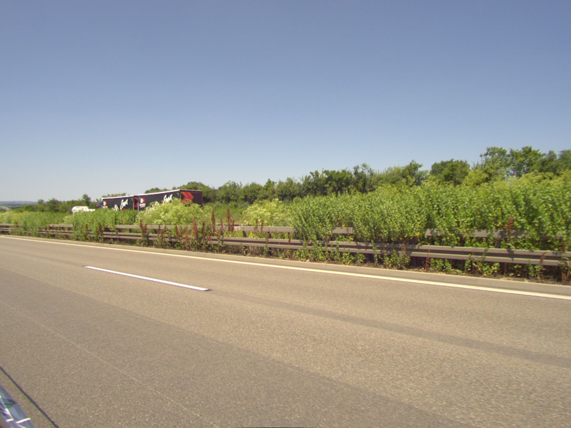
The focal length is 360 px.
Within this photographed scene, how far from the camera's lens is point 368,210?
34.6 ft

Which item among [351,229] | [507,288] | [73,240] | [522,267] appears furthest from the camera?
[73,240]

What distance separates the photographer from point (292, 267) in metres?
11.1

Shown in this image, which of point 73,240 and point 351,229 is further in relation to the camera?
point 73,240

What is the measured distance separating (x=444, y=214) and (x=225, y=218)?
26.6 feet

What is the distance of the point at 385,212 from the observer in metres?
10.0

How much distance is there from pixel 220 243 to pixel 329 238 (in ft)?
16.8

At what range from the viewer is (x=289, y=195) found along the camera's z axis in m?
45.8

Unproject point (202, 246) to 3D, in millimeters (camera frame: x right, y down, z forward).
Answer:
(-3663, 1374, 15525)

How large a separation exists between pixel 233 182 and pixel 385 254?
46317 millimetres

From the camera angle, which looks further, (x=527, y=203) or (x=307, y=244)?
(x=307, y=244)

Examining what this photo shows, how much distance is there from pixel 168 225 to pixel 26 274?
895 centimetres

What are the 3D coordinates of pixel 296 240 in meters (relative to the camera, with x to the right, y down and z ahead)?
(0.37, 0.88, 12.16)

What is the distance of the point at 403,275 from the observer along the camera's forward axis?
9.09 meters

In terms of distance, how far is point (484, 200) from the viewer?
27.8 ft

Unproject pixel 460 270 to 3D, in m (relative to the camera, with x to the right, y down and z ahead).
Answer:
(4.22, 1.34, 8.71)

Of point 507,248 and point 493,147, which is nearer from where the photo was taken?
point 507,248

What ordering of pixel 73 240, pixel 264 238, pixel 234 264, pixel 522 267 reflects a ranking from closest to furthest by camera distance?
pixel 522 267 < pixel 234 264 < pixel 264 238 < pixel 73 240

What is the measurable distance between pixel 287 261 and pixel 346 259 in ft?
6.39

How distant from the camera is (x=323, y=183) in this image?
4265 centimetres

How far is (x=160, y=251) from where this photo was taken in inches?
637

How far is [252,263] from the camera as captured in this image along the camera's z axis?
12414mm

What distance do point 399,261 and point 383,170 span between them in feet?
95.5
